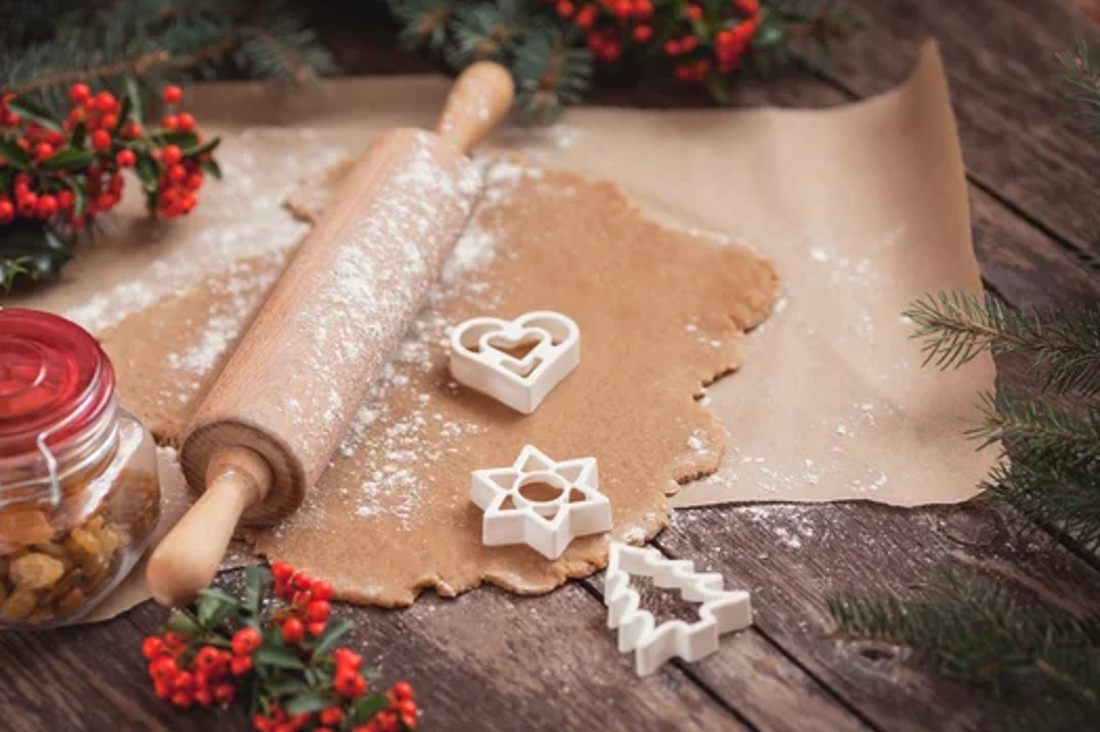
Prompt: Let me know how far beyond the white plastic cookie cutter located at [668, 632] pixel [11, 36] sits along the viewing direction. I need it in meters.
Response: 0.364m.

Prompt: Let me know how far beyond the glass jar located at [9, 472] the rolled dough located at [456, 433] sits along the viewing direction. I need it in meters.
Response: 0.147m.

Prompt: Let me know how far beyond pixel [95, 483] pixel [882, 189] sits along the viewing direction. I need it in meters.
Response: 0.272m.

